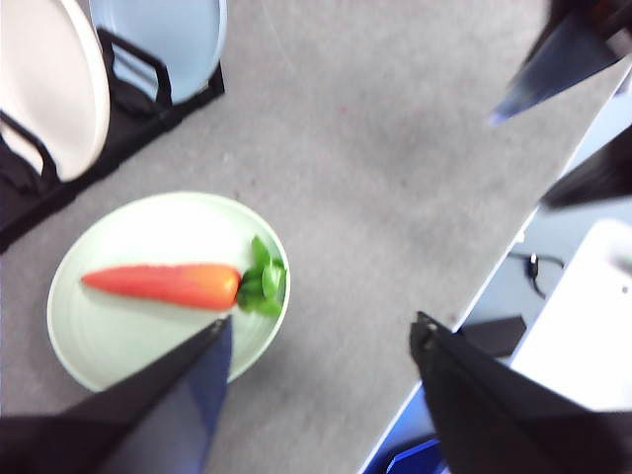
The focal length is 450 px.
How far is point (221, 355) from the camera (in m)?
0.12
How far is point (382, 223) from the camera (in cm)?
46.3
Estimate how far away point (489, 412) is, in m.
0.09
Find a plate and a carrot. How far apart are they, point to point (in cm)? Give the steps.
Plate: pixel (104, 335), depth ~ 38.7 cm
Carrot: pixel (198, 285), depth ~ 39.3 cm
Gap across the image ~ 8.9 cm
Depth gap = 39.3 - 38.7 = 0.6 cm
Total distance = sqrt(gap across the image**2 + depth gap**2) = sqrt(8.9**2 + 0.6**2) = 8.9 cm
